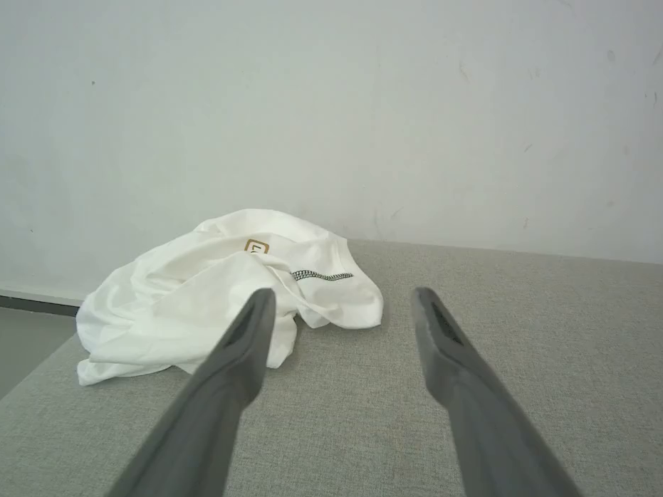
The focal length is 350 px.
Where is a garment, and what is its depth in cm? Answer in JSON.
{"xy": [157, 314], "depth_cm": 28.5}
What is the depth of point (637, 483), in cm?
20.9
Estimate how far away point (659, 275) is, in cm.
43.3
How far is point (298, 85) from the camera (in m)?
0.559
